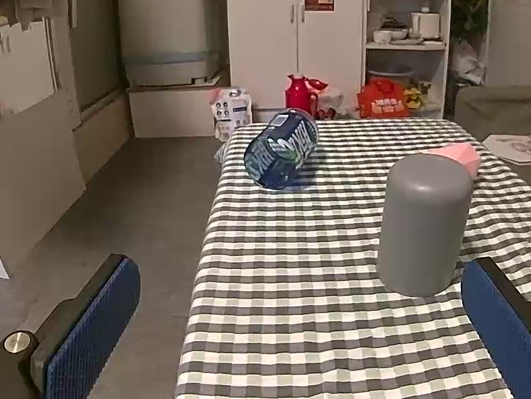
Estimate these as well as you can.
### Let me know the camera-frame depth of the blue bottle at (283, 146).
0.442 meters

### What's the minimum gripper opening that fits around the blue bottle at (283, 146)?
0.061 meters

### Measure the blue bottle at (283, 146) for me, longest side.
0.111 meters

